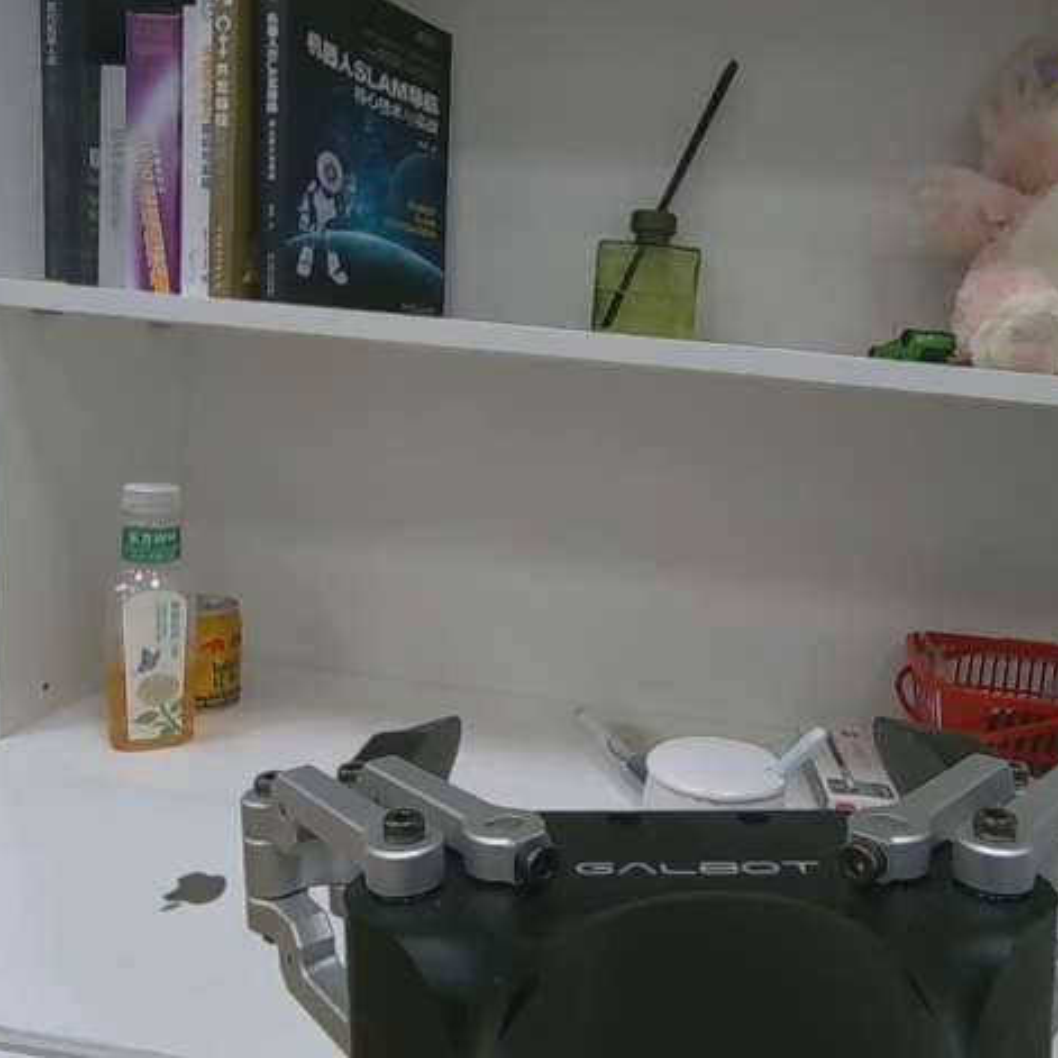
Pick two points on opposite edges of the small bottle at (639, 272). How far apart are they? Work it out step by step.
Actual size ≈ 8.6 cm
Edge pixels: (595, 269), (698, 276)
Size in the image = √((698 - 595)² + (276 - 269)²) = 103 px
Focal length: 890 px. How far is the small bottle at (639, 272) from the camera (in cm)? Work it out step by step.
Distance from the camera = focal length · actual size / size in the image = 890 · 8.6 / 103 = 74.3 cm
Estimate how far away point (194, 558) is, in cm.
85.6
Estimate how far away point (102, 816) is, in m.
0.537
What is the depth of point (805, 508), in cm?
79.2
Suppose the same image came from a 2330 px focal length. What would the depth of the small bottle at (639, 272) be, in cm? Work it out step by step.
Distance from the camera = focal length · actual size / size in the image = 2330 · 8.6 / 103 = 194.5 cm
